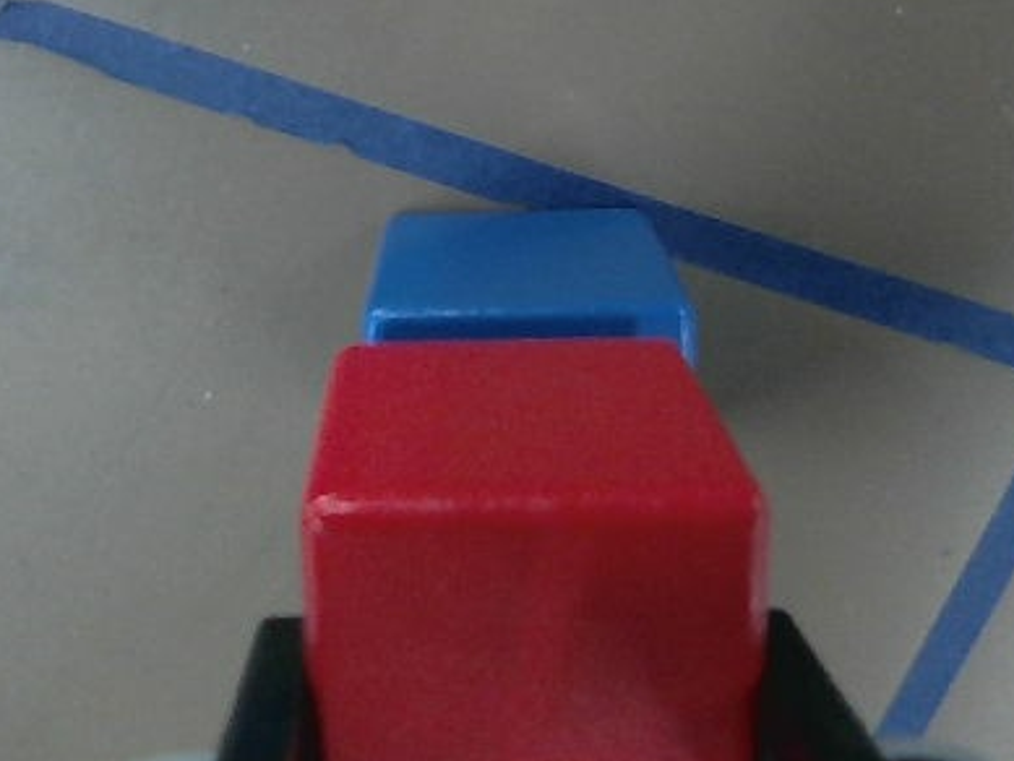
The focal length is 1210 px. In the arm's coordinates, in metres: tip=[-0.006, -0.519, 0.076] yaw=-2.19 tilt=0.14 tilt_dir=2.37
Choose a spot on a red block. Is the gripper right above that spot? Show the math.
Red block: pixel (535, 514)
Going straight down, the gripper lands at: (521, 678)
Error right in the picture ~ 0.001 m
Error up in the picture ~ 0.035 m
Picture right, in the arm's axes = (cos(yaw), sin(yaw)) = (cos(-2.19), sin(-2.19)) = (-0.580, -0.814)
Picture up, in the arm's axes = (-sin(yaw), cos(yaw)) = (0.814, -0.580)
Move = error right * picture right + error up * picture up = 0.001 * (-0.580, -0.814) + 0.035 * (0.814, -0.580) = (0.028, -0.021) m
Goal = tip + move = (-0.006, -0.519) + (0.028, -0.021) = (0.022, -0.540) m
Length of the move = sqrt(0.028**2 + (-0.021)**2) = 0.035 m
Lined up (within 0.02 m)? 0.035 >= 0.02, so no
